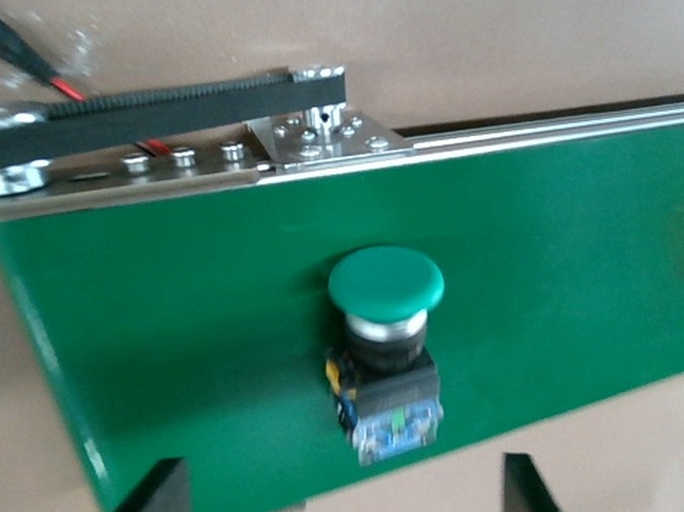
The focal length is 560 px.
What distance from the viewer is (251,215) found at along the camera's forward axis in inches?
7.06

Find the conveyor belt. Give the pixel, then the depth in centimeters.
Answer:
(608, 256), 23.7 centimeters

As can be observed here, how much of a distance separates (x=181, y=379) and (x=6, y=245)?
0.228 ft

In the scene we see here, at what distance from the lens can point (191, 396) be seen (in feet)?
0.664

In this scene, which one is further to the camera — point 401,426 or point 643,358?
point 643,358

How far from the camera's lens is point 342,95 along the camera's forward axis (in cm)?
20.8

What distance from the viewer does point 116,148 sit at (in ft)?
0.572

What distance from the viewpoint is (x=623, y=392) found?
0.921 feet

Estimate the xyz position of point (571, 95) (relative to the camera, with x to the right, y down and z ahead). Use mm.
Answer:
(119, -83, 278)

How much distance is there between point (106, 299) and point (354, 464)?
0.416 ft

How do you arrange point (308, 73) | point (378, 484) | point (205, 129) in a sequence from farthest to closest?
point (378, 484), point (308, 73), point (205, 129)

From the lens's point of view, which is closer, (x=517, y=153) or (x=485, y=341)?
(x=517, y=153)

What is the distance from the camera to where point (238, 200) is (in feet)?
0.578

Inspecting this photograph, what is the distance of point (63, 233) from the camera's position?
165 mm

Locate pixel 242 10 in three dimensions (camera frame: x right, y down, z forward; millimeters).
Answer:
(-38, -94, 217)

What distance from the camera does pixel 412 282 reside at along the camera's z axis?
0.622 feet

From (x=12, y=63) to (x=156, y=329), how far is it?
0.107m

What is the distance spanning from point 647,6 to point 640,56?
24mm

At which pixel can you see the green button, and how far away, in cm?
(382, 348), 19.5 cm
